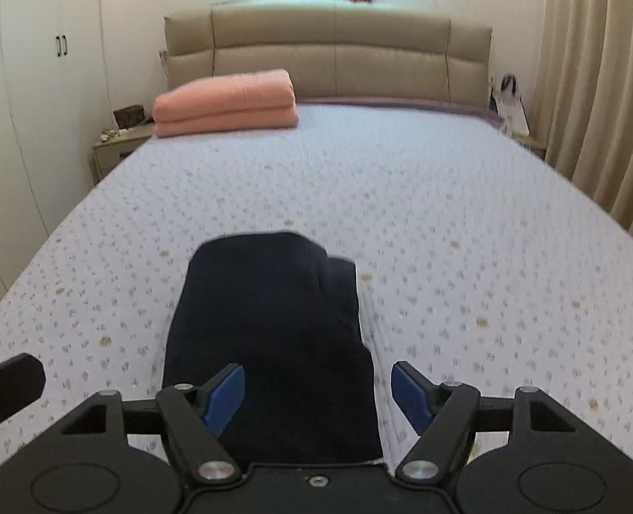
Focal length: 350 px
(1) Need the closer of the point at x=301, y=315 and the bed cover at x=457, y=239 to the camera. Answer in a sentence.
Solution: Between the point at x=301, y=315 and the bed cover at x=457, y=239, the one more in the foreground is the point at x=301, y=315.
(2) From this vantage point, how far off is the point at x=135, y=484? In centimetres, please. Tell me briefly.
Solution: From the lens, the point at x=135, y=484 is about 4.4cm away.
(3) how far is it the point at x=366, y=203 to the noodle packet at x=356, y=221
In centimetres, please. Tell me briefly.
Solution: I don't see any noodle packet in this image.
